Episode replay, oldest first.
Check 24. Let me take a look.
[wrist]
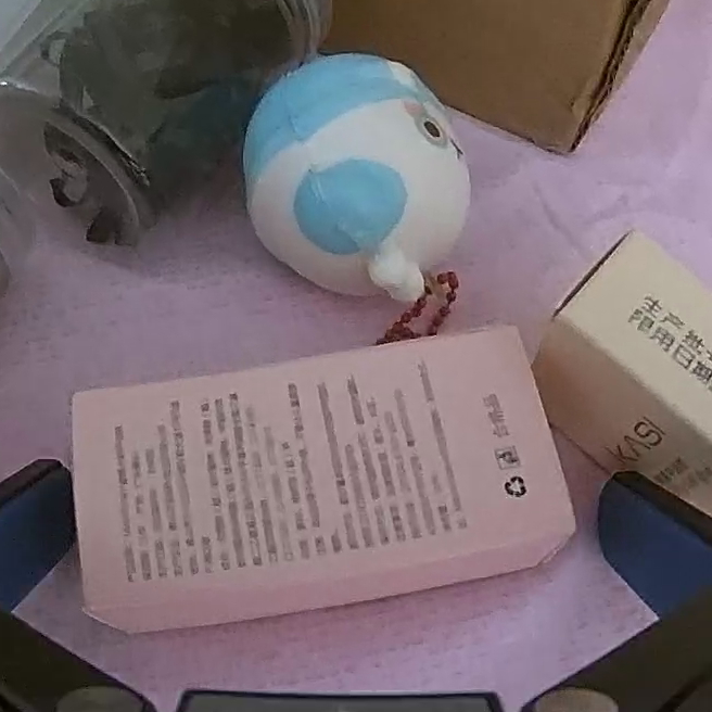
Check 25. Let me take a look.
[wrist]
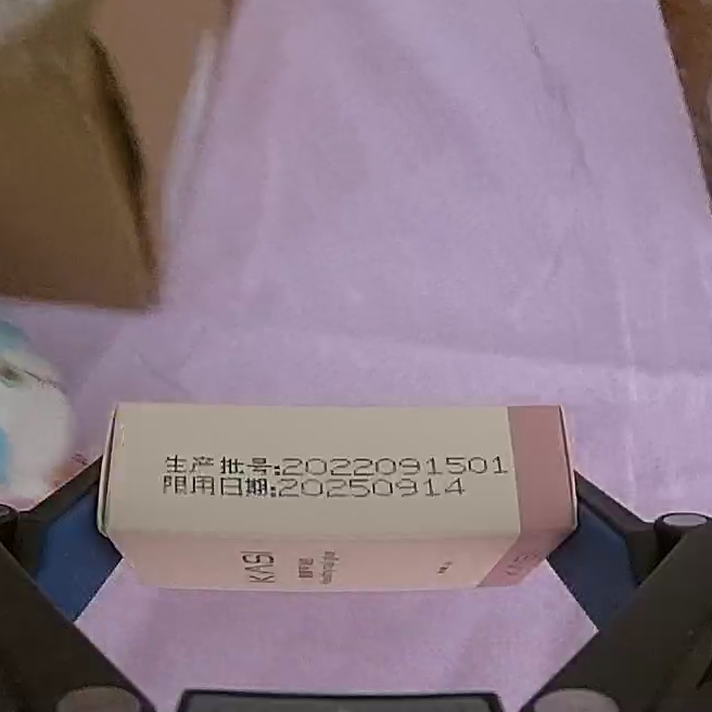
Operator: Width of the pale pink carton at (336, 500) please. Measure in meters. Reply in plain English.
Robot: Something like 0.029 m.
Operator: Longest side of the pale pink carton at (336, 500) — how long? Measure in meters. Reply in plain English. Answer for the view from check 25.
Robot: It measures roughly 0.072 m.
